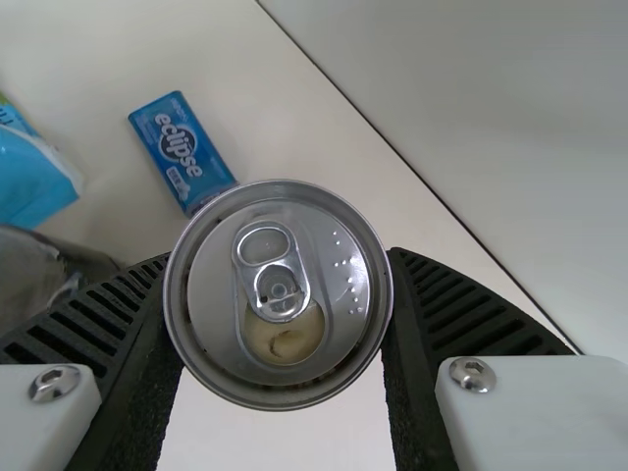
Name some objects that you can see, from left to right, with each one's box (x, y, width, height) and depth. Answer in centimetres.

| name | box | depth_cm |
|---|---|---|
| blue plastic packet | [0, 93, 83, 136] | 22.0 |
| blue plastic packet | [129, 91, 108, 126] | 24.7 |

